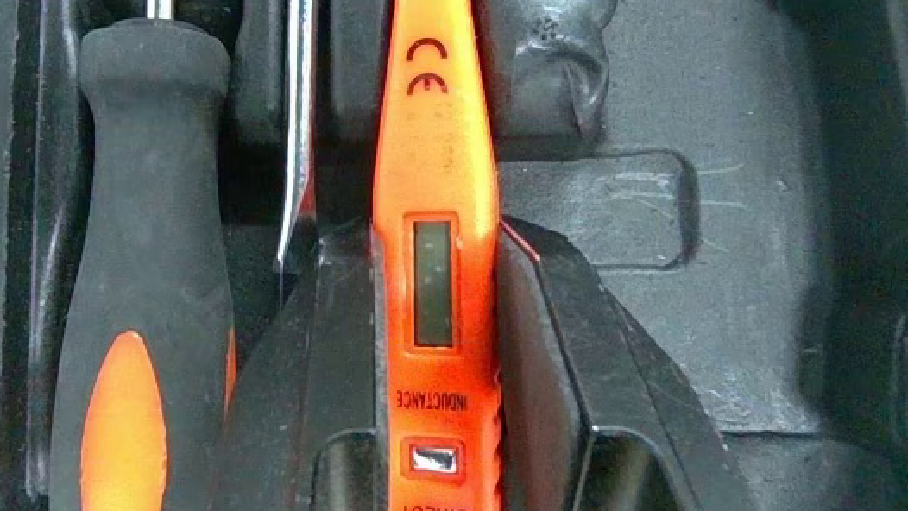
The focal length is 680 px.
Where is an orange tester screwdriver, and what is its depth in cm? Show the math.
Position in the image: (430, 218)
Opposite edges: (372, 232), (496, 230)
Span in pixels = √((496 − 372)² + (232 − 230)²) = 124 px
Physical span ≈ 1.6 cm
Depth = focal length × physical span / span in pixels = 680 × 1.6 / 124 = 8.8 cm
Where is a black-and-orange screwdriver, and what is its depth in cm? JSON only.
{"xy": [149, 306], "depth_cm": 8.8}
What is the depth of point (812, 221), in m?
0.10
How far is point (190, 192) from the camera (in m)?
0.09
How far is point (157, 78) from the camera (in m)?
0.09
